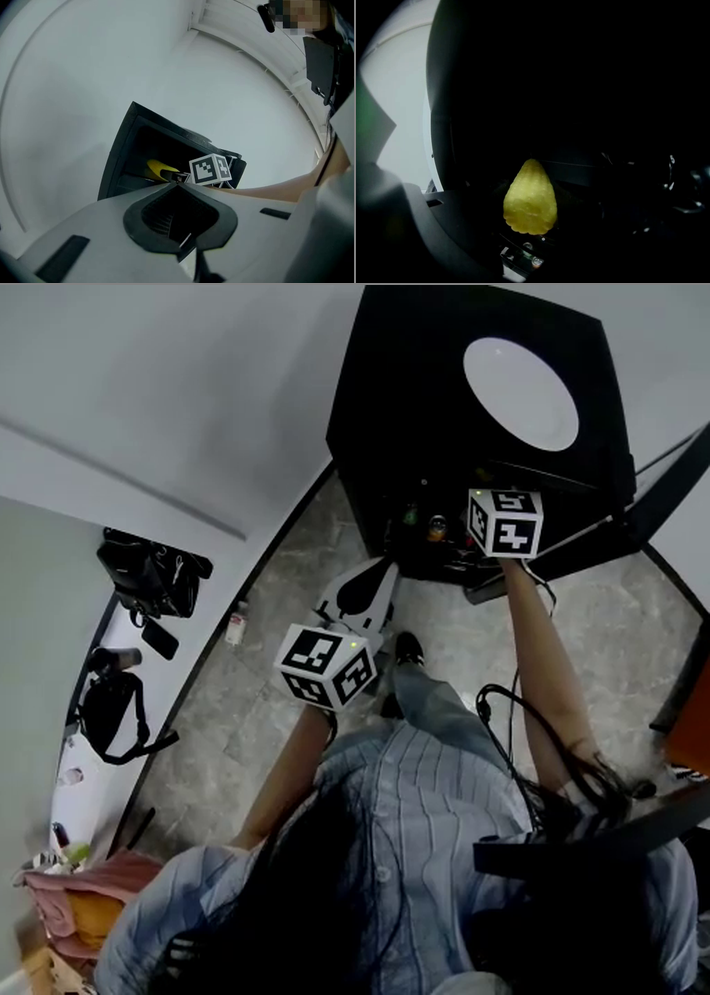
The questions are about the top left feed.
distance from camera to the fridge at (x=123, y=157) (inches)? 6.6
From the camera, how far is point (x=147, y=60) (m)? 0.613
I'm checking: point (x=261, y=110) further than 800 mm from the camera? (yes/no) yes
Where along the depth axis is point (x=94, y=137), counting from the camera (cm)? 47.7
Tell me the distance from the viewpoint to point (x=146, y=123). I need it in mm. 177
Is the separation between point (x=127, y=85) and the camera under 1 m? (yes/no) yes
